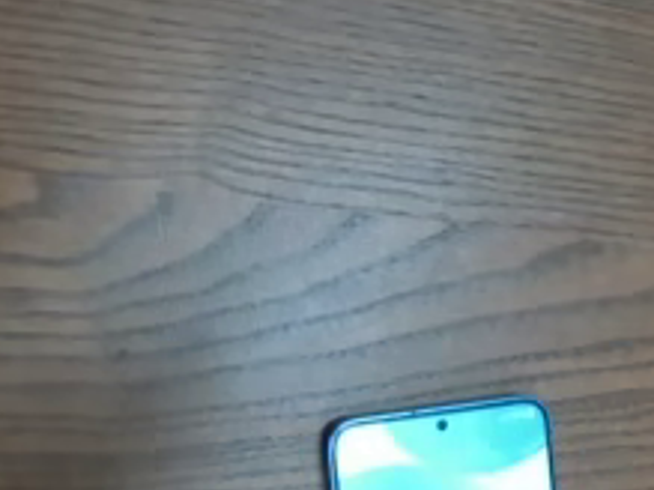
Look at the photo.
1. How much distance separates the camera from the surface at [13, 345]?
28.5 cm
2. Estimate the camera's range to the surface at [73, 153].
29.4 cm
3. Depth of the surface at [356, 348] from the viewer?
31.0 cm
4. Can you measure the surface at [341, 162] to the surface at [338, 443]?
8.9 cm
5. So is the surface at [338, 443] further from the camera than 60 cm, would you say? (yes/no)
No
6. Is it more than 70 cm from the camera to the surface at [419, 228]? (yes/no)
No
